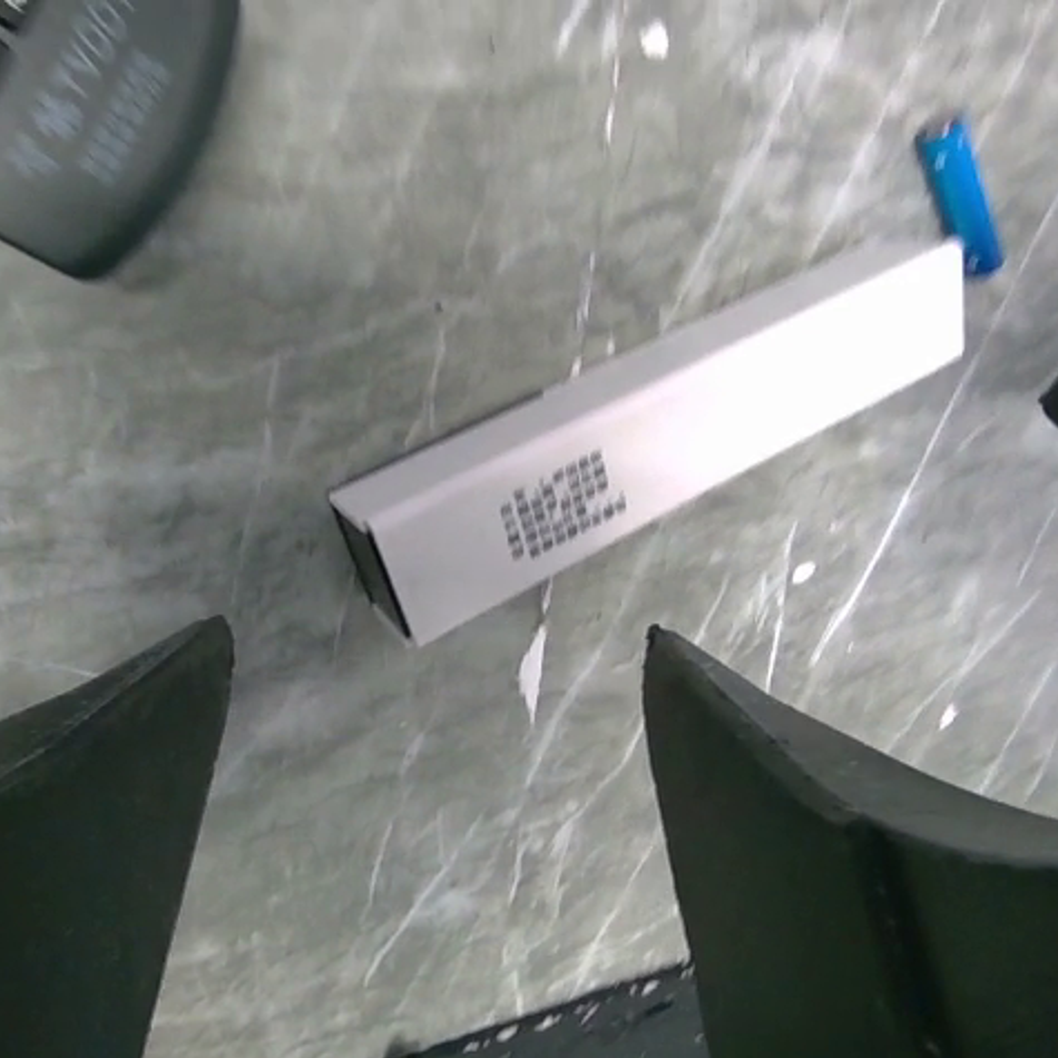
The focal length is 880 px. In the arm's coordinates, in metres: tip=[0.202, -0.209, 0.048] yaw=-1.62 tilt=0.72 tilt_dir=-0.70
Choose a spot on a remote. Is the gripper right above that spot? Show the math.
Remote: pixel (50, 121)
Where the gripper would land: (397, 609)
Offset right in the image ≈ -0.049 m
Offset up in the image ≈ 0.080 m
Image right, in the arm's axes = (cos(yaw), sin(yaw)) = (cos(-1.62), sin(-1.62)) = (-0.049, -0.999)
Image up, in the arm's axes = (-sin(yaw), cos(yaw)) = (0.999, -0.049)
Move = offset right × image right + offset up × image up = -0.049 × (-0.049, -0.999) + 0.080 × (0.999, -0.049) = (0.082, 0.045) m
Target = tip + move = (0.202, -0.209) + (0.082, 0.045) = (0.284, -0.164) m
Length of the move = √(0.082² + 0.045²) = 0.094 m
Lined up (within 0.02 m)? 0.094 ≥ 0.02, so no
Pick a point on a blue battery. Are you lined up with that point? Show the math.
Blue battery: pixel (945, 143)
Where the gripper would land: (397, 609)
Offset right in the image ≈ 0.148 m
Offset up in the image ≈ 0.088 m
Image right, in the arm's axes = (cos(yaw), sin(yaw)) = (cos(-1.62), sin(-1.62)) = (-0.049, -0.999)
Image up, in the arm's axes = (-sin(yaw), cos(yaw)) = (0.999, -0.049)
Move = offset right × image right + offset up × image up = 0.148 × (-0.049, -0.999) + 0.088 × (0.999, -0.049) = (0.081, -0.152) m
Target = tip + move = (0.202, -0.209) + (0.081, -0.152) = (0.283, -0.361) m
Length of the move = √(0.081² + (-0.152)²) = 0.172 m
Lined up (within 0.02 m)? 0.172 ≥ 0.02, so no
